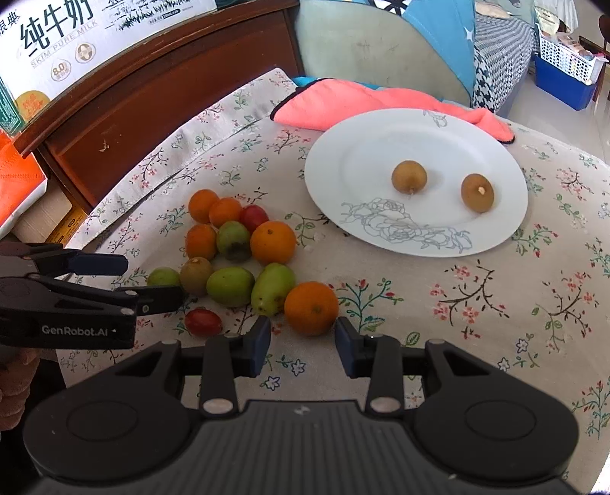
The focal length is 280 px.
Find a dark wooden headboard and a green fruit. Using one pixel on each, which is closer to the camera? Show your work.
Dark wooden headboard: at (92, 134), depth ~ 26.5 cm
Green fruit: at (229, 286), depth ~ 18.3 cm
Depths: 18.3 < 26.5
Closer: green fruit
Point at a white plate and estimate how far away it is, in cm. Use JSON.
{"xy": [352, 160], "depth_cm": 25.4}
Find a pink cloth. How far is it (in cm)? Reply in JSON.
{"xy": [318, 105], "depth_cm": 30.8}
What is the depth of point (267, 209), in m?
0.25
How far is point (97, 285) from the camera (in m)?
0.24
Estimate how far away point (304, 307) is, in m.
0.16
